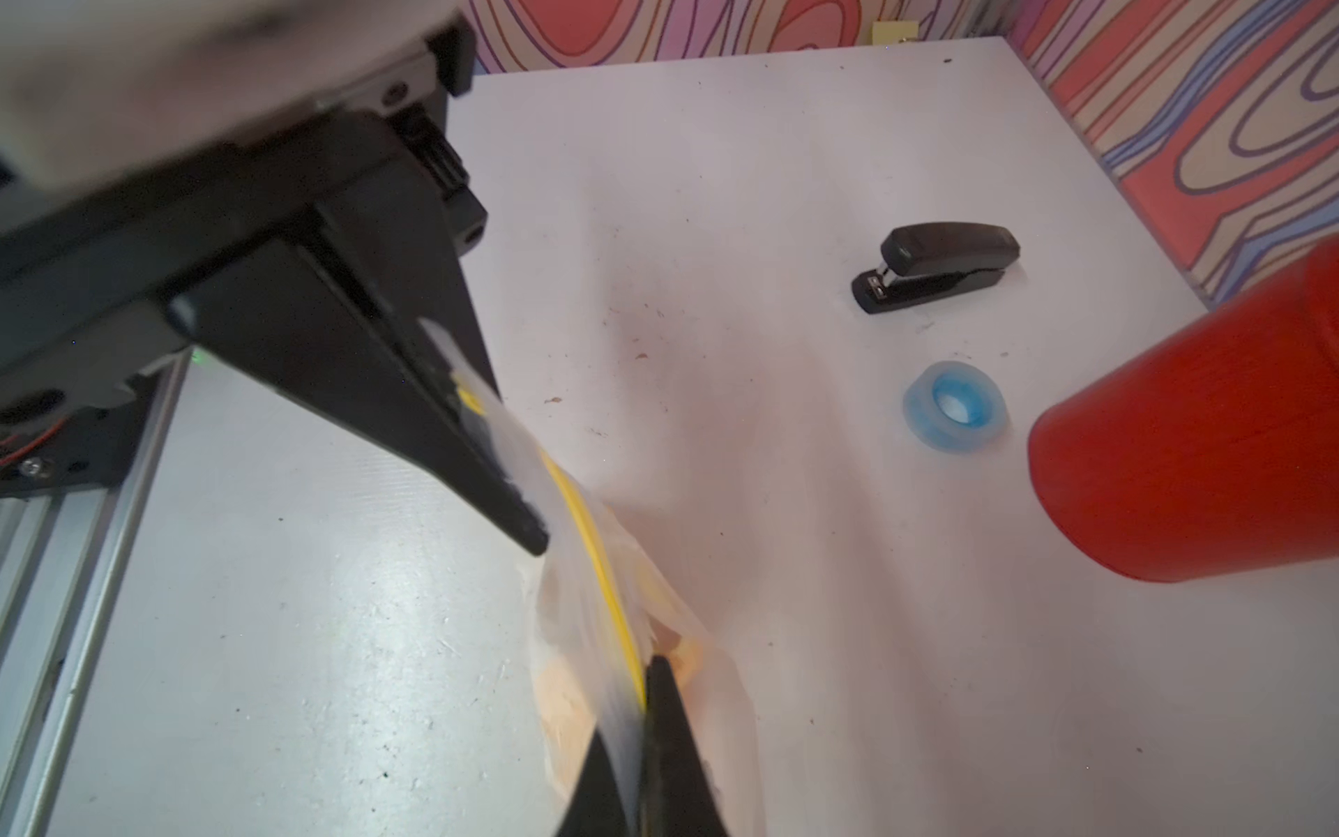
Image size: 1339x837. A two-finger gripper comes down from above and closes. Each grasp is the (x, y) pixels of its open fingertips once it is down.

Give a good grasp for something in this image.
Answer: [[877, 244], [988, 294]]

